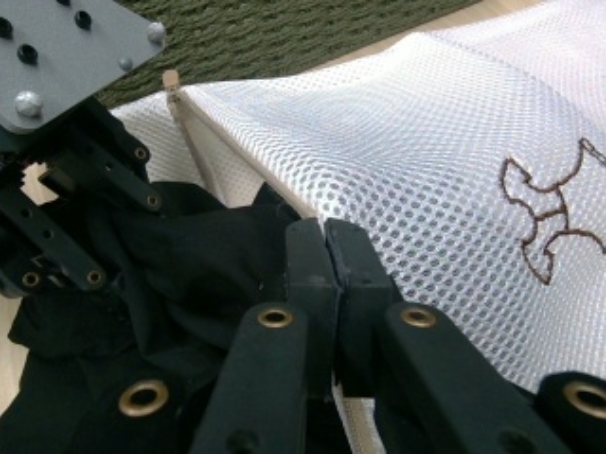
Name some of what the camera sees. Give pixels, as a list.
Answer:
- small brown embroidered emblem [565, 209]

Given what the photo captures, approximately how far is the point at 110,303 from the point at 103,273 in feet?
0.086

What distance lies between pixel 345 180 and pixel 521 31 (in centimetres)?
25.6

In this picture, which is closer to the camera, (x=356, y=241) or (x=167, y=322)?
(x=356, y=241)

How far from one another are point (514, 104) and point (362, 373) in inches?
7.19

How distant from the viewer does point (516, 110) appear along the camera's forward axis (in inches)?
8.21

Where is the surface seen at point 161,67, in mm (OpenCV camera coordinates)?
(-95, -107, 270)

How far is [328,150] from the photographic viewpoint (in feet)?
0.563

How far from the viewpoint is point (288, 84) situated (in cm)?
24.8

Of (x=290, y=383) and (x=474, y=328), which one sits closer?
(x=290, y=383)

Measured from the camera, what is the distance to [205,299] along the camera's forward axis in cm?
17.5

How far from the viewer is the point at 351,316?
3.18 inches

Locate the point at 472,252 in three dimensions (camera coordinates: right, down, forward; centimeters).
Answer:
(6.7, 1.0, 16.6)

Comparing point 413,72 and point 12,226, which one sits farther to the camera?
point 413,72

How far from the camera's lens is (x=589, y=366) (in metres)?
0.201

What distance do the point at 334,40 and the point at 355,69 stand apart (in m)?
0.086

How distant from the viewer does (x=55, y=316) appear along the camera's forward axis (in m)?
0.202

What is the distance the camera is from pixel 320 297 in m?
0.080
